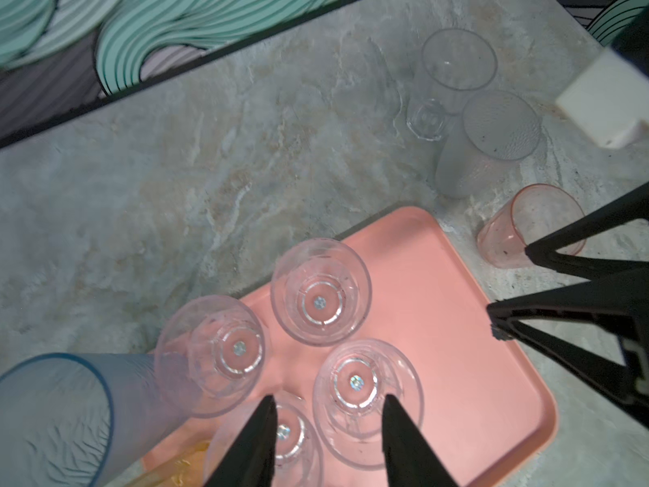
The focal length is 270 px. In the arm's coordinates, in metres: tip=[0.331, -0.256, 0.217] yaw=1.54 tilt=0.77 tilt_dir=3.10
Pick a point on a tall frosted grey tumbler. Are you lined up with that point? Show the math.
Tall frosted grey tumbler: at (488, 139)
Where the gripper would land, going straight down: (326, 359)
Gap right in the picture ≈ 0.156 m
Gap up in the picture ≈ 0.191 m
Picture right, in the arm's axes = (cos(yaw), sin(yaw)) = (cos(1.54), sin(1.54)) = (0.031, 1.000)
Picture up, in the arm's axes = (-sin(yaw), cos(yaw)) = (-1.000, 0.031)
Move = gap right × picture right + gap up × picture up = 0.156 × (0.031, 1.000) + 0.191 × (-1.000, 0.031) = (-0.186, 0.162) m
Target = tip + move = (0.331, -0.256) + (-0.186, 0.162) = (0.145, -0.094) m
Length of the move = √((-0.186)² + 0.162²) = 0.247 m
Lined up (within 0.02 m)? 0.247 ≥ 0.02, so no
